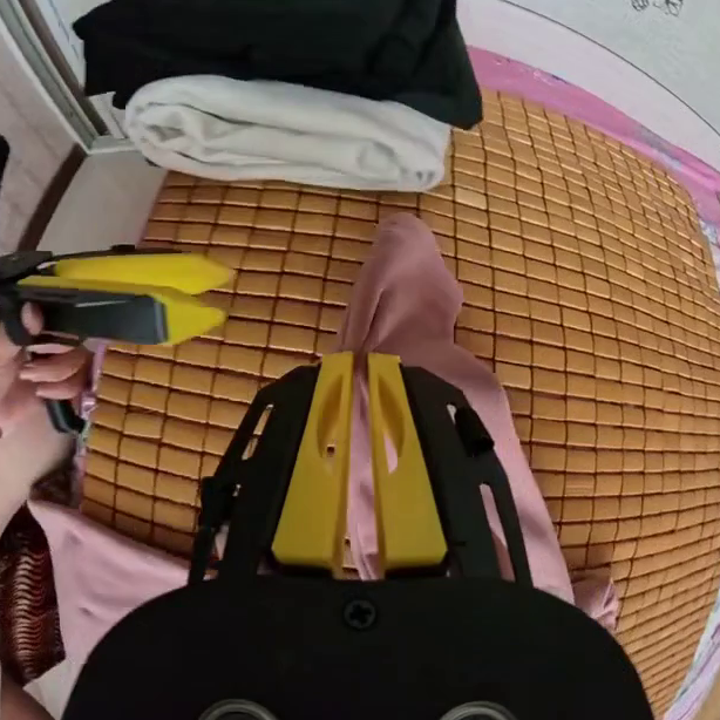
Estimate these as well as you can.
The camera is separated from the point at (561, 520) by 206 mm.
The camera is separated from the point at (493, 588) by 46 mm.
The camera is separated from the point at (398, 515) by 66 mm.
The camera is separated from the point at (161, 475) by 198 mm.
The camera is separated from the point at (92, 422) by 203 mm.
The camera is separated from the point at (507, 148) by 285 mm.
